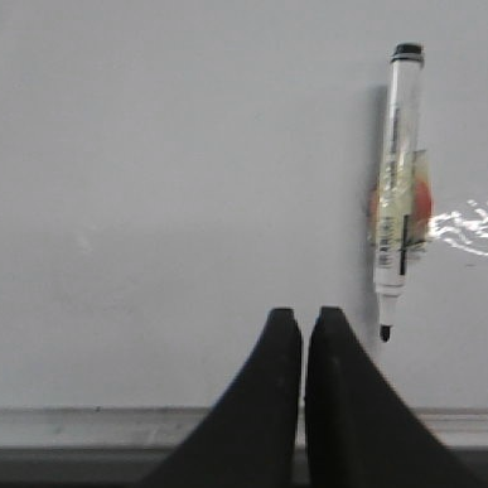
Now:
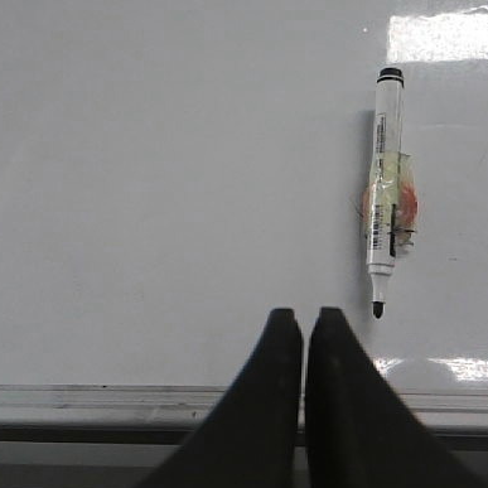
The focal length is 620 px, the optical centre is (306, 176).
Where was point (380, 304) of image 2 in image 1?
[387, 328]
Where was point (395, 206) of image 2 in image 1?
[407, 216]
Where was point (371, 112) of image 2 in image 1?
[384, 90]
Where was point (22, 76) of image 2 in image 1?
out of view
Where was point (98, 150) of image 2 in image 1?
[68, 141]
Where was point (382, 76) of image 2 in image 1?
[398, 55]
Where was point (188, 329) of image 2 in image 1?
[182, 347]
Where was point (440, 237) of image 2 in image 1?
[457, 242]
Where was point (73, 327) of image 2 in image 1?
[59, 345]
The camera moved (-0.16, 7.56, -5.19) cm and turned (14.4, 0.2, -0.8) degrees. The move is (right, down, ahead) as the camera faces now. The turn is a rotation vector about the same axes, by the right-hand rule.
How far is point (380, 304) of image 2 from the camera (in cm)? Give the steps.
In image 1: (387, 328)
Lens distortion: small
Without the rotation = (387, 328) rotated by (-14.4, -0.2, 0.8) degrees = (389, 509)
Parallax in y = 509 - 304 = 205 px
Pixels from centre = 509 - 176 = 333 px
Depth = (focal length * move down - pixels from centre * move ahead) / parallax = (620 * 7.56 - 333 * (-5.19)) / 205 = (4687.2 - (-1728.27)) / 205 = 6415.47 / 205 = 31.3 cm
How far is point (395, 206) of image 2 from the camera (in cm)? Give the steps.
In image 1: (407, 216)
Lens distortion: small
Without the rotation = (407, 216) rotated by (-14.4, -0.2, 0.8) degrees = (408, 380)
Parallax in y = 380 - 206 = 174 px
Pixels from centre = 380 - 176 = 204 px
Depth = (focal length * move down - pixels from centre * move ahead) / parallax = (620 * 7.56 - 204 * (-5.19)) / 174 = (4687.2 - (-1058.76)) / 174 = 5745.96 / 174 = 33.0 cm
